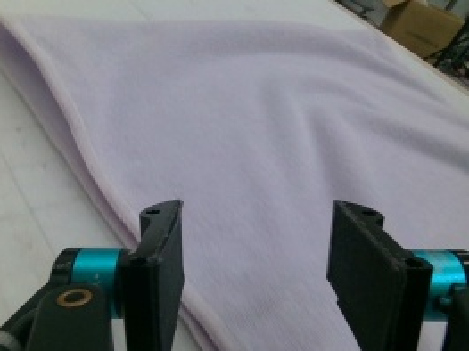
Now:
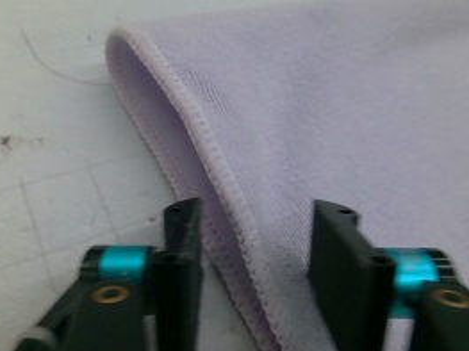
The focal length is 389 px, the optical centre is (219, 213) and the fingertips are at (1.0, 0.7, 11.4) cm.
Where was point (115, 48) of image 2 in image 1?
out of view
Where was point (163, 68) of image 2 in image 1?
[36, 50]
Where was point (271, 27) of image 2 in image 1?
[110, 32]
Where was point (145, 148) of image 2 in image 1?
[21, 102]
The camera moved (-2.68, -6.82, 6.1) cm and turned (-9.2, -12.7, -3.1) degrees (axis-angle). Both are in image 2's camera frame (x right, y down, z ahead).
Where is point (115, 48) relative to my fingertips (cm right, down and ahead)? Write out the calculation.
Match in image 1: out of view, so can't triangulate
Depth by eye ≈ 11.6 cm
Right of the camera = (x - centre x) · depth / focal length = (115 - 219) · 11.6 / 389 = -3.1 cm
Down from the camera = (y - centre y) · depth / focal length = (48 - 213) · 11.6 / 389 = -4.9 cm
Offset = (right, down, depth) - fingertips = (-3.1, -4.9, 11.6) - (1.0, 0.7, 11.4) = (-4.1, -5.6, 0.2) cm
Is that point where the fingertips would close? no
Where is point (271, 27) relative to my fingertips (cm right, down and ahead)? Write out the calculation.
Match in image 1: (110, 32)
Lens distortion: small
With the camera's turn undone = (110, 32) rotated by (9.2, 12.7, 3.1) degrees = (205, -46)
Parallax in y = -46 - 27 = -73 px
Pixels from centre = -46 - 213 = -259 px
Depth = (focal length · move down - pixels from centre · move ahead) / parallax = (389 · (-6.82) - (-259) · 6.1) / (-73) = (-2652.98 - (-1579.9)) / (-73) = -1073.08 / (-73) = 14.7 cm
Right of the camera = (x - centre x) · depth / focal length = (271 - 219) · 14.7 / 389 = 2.0 cm
Down from the camera = (y - centre y) · depth / focal length = (27 - 213) · 14.7 / 389 = -7.0 cm
Offset = (right, down, depth) - fingertips = (2.0, -7.0, 14.7) - (1.0, 0.7, 11.4) = (1.0, -7.7, 3.3) cm
Is that point where the fingertips would close? no
